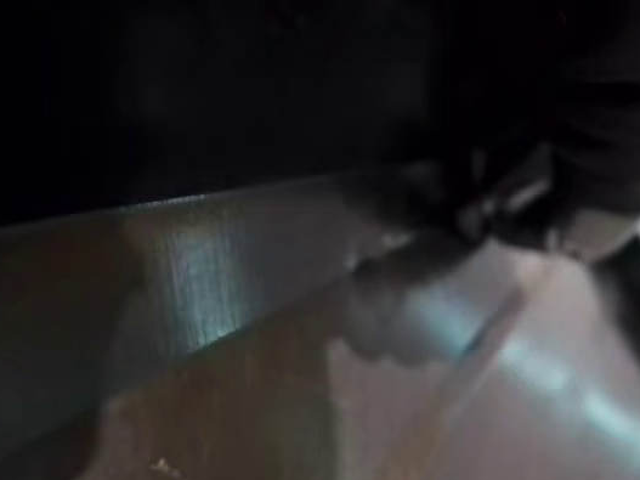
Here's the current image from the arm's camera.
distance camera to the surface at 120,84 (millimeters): 51
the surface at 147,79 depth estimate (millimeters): 55
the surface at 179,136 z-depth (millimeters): 53
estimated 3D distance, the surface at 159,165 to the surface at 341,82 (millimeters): 37
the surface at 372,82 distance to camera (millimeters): 81
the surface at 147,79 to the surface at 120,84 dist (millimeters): 5
